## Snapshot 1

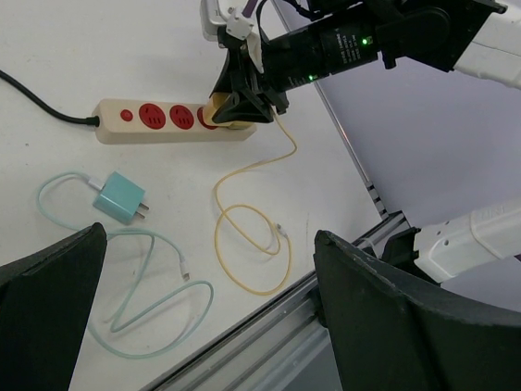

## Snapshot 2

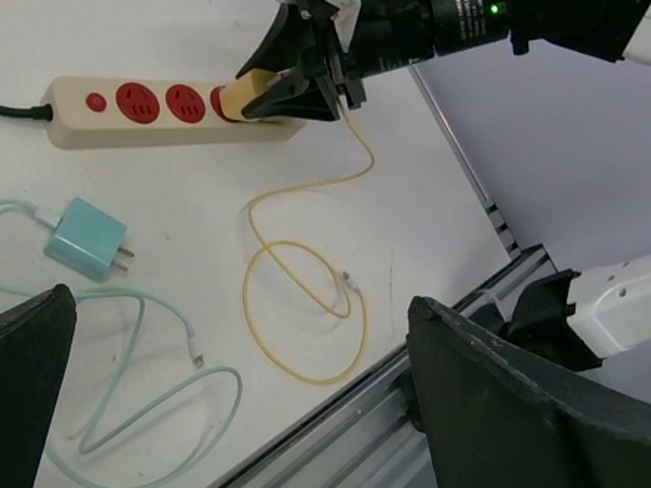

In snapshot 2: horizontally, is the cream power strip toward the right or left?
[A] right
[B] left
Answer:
B
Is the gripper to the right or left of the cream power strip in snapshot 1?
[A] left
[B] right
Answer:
B
